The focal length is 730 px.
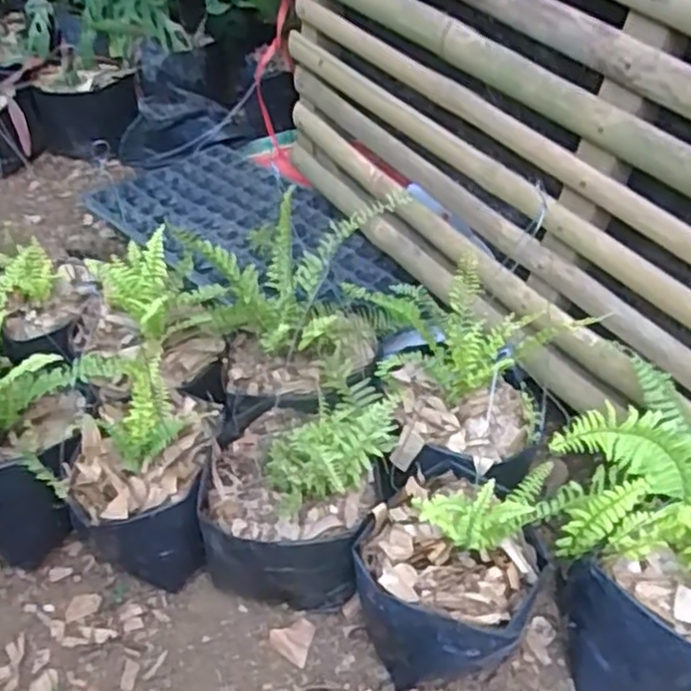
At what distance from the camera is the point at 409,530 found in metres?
0.615

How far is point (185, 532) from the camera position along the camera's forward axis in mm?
648

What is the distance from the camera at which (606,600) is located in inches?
23.45

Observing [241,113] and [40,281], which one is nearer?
[40,281]

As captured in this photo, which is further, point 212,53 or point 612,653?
point 212,53

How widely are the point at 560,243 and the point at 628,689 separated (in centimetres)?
41.6

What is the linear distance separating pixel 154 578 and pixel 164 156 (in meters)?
0.854

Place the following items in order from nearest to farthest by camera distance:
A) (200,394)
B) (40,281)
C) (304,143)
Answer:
(200,394) < (40,281) < (304,143)

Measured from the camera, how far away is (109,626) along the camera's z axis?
67.0cm

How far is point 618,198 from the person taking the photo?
67.5 centimetres

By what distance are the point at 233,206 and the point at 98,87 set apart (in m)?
0.381

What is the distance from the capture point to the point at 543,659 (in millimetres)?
664

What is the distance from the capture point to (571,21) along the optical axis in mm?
659

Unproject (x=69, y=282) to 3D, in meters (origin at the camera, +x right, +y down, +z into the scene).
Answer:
(-0.321, -0.073, 0.851)

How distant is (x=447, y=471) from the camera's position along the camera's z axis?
2.169ft

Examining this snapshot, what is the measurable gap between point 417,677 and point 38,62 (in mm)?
1230

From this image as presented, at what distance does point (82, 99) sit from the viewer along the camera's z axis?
1.287 m

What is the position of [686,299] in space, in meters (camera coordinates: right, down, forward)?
(0.310, -0.042, 0.665)

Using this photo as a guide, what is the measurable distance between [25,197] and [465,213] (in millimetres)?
782

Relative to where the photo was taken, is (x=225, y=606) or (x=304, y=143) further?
(x=304, y=143)

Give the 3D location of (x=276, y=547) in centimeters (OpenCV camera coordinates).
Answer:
(-5.7, 16.5, 60.0)

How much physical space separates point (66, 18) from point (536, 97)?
3.501ft

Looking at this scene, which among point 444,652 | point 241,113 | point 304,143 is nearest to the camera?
point 444,652
